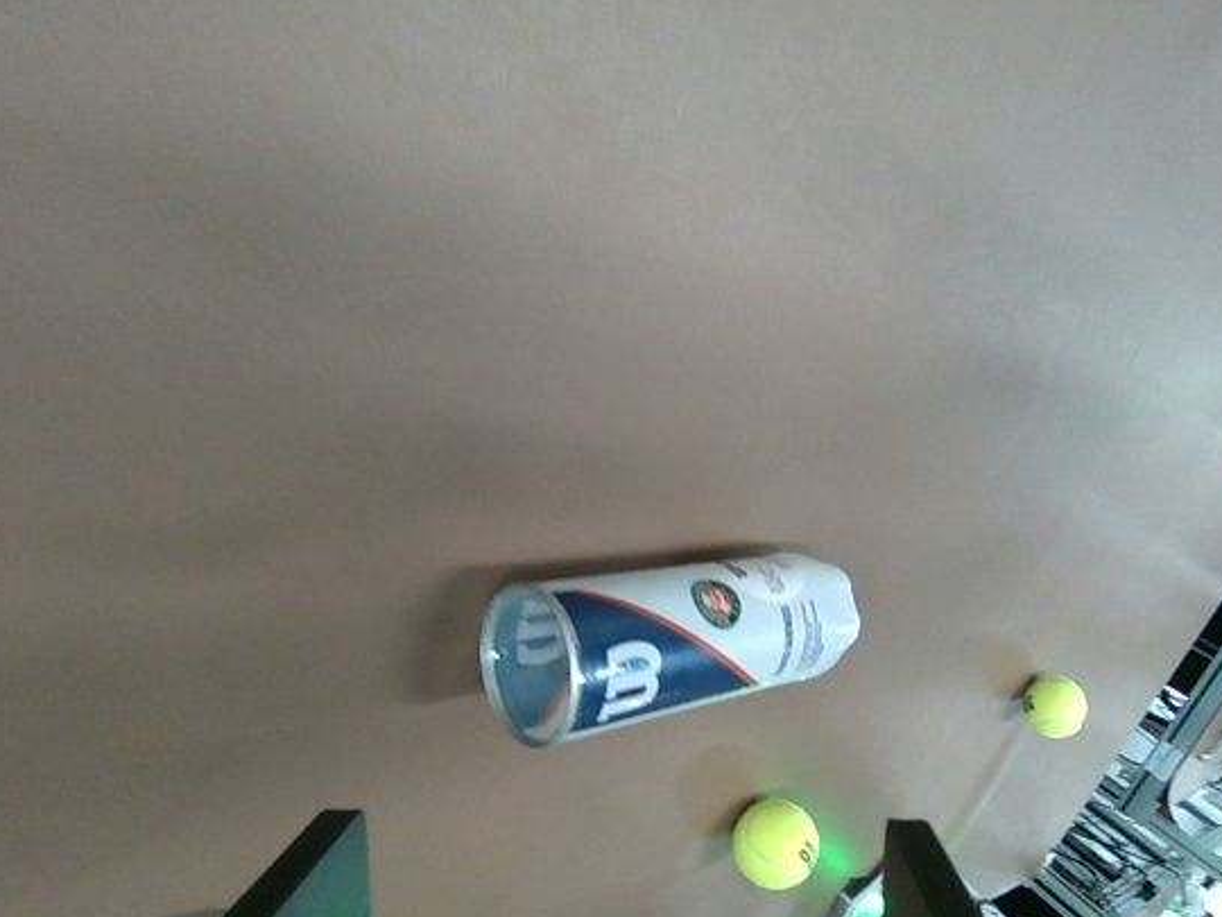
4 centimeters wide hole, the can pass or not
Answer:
No
